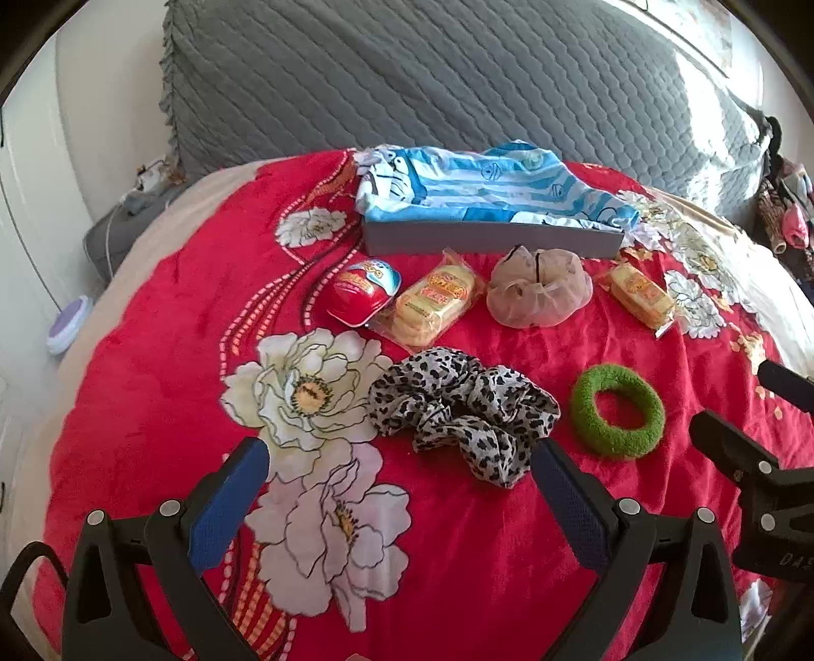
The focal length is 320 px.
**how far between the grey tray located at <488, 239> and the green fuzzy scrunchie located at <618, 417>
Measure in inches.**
Approximately 8.1 inches.

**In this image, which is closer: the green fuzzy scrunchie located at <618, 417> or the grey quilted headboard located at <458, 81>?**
It's the green fuzzy scrunchie.

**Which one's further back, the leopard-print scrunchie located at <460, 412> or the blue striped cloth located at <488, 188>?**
Probably the blue striped cloth.

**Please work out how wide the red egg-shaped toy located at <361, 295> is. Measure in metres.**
I'd estimate 0.060 metres.

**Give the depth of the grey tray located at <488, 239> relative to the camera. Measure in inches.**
Depth: 11.6 inches.

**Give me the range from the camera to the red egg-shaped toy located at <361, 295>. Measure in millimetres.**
228 millimetres.

